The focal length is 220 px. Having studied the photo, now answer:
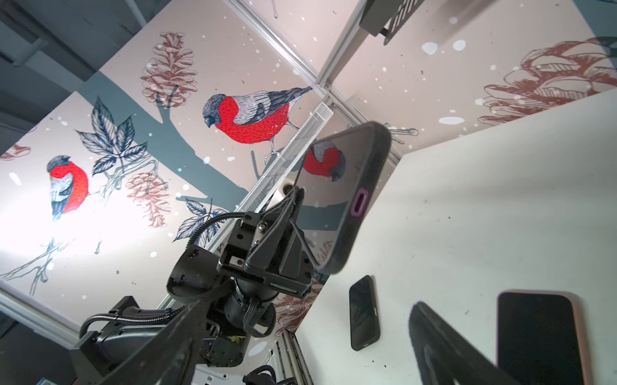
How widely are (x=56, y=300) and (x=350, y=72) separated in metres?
1.054

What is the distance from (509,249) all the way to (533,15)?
0.373 m

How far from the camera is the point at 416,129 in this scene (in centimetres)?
71.4

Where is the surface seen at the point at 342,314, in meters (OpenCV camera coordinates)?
(0.089, 0.299, 0.551)

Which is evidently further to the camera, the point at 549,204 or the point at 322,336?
the point at 322,336

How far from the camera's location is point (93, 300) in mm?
611

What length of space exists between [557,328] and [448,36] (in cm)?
50.9

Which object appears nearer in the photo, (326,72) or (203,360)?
(203,360)

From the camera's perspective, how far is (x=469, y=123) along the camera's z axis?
0.581m

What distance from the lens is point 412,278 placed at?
1.463 ft

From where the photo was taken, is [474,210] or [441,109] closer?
[474,210]

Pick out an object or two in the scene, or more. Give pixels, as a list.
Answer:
- phone case (371, 168)

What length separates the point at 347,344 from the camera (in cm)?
47.7

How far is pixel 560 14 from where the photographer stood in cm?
34.9

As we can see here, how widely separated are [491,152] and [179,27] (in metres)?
0.963

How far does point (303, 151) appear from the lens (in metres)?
0.714

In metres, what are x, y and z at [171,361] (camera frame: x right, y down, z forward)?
(-0.046, 0.055, 0.074)

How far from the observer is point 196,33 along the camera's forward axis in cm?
72.7
